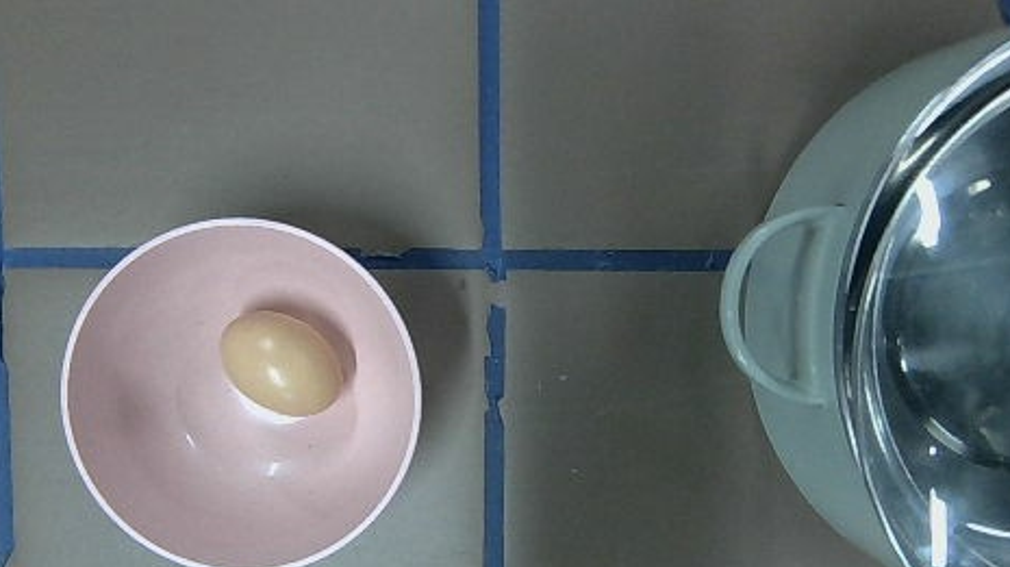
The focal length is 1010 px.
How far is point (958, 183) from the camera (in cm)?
43.0
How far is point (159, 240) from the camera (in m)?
0.410
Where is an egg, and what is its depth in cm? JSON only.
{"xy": [276, 357], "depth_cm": 44.5}
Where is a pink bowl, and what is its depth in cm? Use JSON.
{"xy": [224, 487], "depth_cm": 46.8}
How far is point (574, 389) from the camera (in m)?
0.487
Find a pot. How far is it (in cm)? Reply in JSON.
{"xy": [948, 311], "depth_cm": 44.5}
